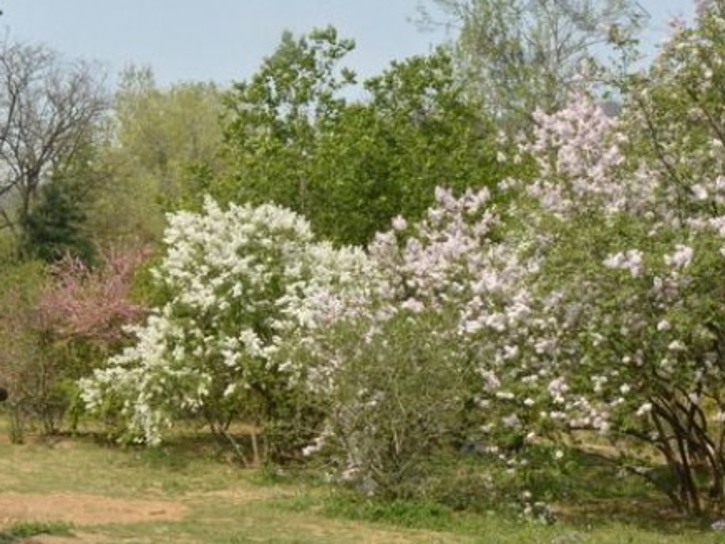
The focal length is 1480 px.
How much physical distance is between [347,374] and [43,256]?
3399mm

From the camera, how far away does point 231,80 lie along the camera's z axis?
27.5 feet

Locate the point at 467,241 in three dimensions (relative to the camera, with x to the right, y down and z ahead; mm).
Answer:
(610, -184, 8865)

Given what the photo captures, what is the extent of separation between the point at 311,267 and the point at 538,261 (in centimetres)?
307

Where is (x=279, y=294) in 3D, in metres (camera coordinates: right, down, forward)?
(-0.62, 0.17, 11.02)

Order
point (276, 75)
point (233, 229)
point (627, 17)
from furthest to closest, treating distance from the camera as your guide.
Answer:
1. point (233, 229)
2. point (276, 75)
3. point (627, 17)

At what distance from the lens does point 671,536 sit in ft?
26.6

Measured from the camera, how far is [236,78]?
831cm

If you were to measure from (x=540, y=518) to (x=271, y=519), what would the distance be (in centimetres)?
152

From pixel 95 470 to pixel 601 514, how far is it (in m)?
3.01

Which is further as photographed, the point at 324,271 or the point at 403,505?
the point at 324,271

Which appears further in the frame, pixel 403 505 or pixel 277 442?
pixel 277 442

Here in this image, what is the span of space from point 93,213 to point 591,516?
5427mm

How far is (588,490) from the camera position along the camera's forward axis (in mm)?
8933

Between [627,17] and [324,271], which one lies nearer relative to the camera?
[627,17]

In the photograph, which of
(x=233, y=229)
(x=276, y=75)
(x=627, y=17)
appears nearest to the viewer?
(x=627, y=17)

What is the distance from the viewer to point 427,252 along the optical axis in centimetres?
903

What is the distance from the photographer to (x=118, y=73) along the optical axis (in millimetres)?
8097

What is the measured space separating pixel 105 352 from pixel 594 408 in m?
4.33

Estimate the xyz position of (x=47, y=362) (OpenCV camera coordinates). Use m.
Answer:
(-2.27, 0.65, 10.49)

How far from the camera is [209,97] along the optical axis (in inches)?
364

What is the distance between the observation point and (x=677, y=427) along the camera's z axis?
8445mm

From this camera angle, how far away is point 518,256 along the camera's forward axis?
833cm
